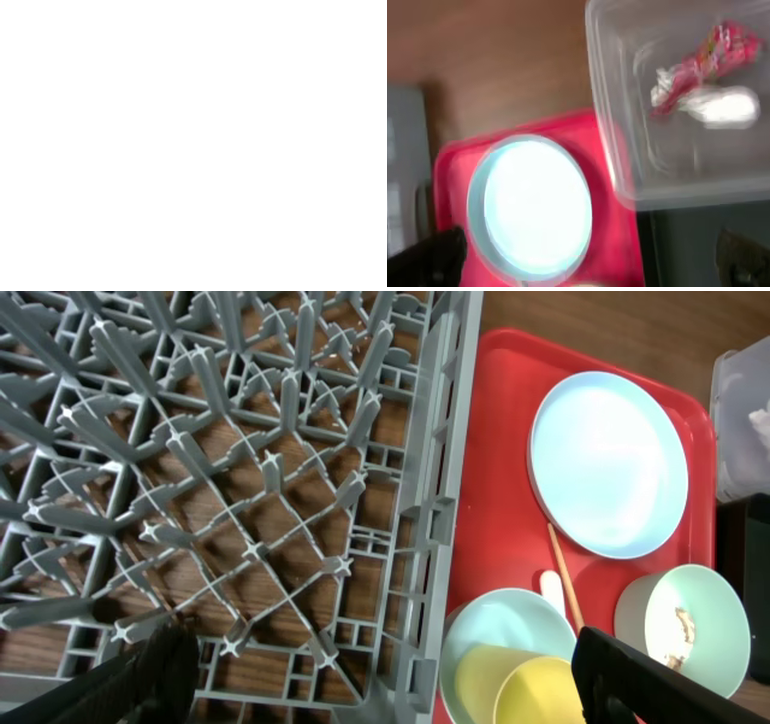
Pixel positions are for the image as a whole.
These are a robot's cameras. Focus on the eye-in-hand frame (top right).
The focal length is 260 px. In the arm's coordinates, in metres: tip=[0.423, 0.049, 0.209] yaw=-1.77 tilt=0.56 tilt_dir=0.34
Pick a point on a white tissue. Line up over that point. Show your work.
White tissue: pixel (725, 107)
Spot straight below the gripper: (634, 193)
Error right in the picture ≈ 0.077 m
Error up in the picture ≈ 0.076 m
Picture right, in the arm's axes = (cos(yaw), sin(yaw)) = (cos(-1.77), sin(-1.77)) = (-0.198, -0.980)
Picture up, in the arm's axes = (-sin(yaw), cos(yaw)) = (0.980, -0.198)
Move = error right · picture right + error up · picture up = 0.077 · (-0.198, -0.980) + 0.076 · (0.980, -0.198) = (0.059, -0.091) m
Target = tip + move = (0.423, 0.049) + (0.059, -0.091) = (0.482, -0.042) m
Length of the move = √(0.059² + (-0.091)²) = 0.108 m
Lined up to begin with (within 0.02 m)? 0.108 ≥ 0.02, so no
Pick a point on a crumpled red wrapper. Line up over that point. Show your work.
Crumpled red wrapper: pixel (712, 49)
Spot straight below the gripper: (634, 193)
Error right in the picture ≈ 0.068 m
Error up in the picture ≈ 0.138 m
Picture right, in the arm's axes = (cos(yaw), sin(yaw)) = (cos(-1.77), sin(-1.77)) = (-0.198, -0.980)
Picture up, in the arm's axes = (-sin(yaw), cos(yaw)) = (0.980, -0.198)
Move = error right · picture right + error up · picture up = 0.068 · (-0.198, -0.980) + 0.138 · (0.980, -0.198) = (0.122, -0.094) m
Target = tip + move = (0.423, 0.049) + (0.122, -0.094) = (0.545, -0.045) m
Length of the move = √(0.122² + (-0.094)²) = 0.154 m
Lined up to begin with (within 0.02 m)? 0.154 ≥ 0.02, so no
